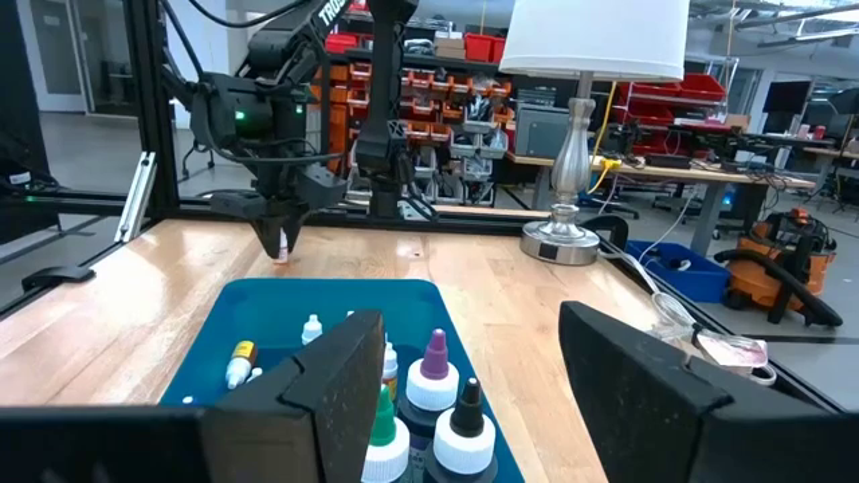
To reach the small bottle at (239, 366), the hand has to go left.
Right now, the white cap at (463, 454) is 0.11 metres from the gripper tips.
For the fingertips to be even with the small bottle at (239, 366), the arm must advance 0.19 metres.
The up/down offset of the small bottle at (239, 366) from the tool axis, in the end effector's frame, is 0.16 metres down.
